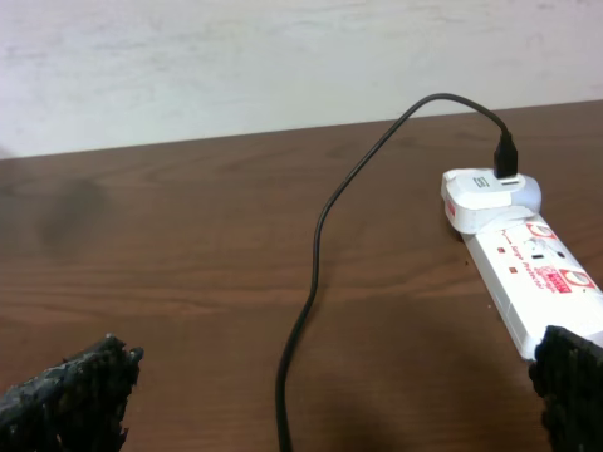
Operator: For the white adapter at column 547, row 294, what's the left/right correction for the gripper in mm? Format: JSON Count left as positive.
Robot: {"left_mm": -147}
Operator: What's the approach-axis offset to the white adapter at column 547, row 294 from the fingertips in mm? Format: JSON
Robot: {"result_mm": 152}
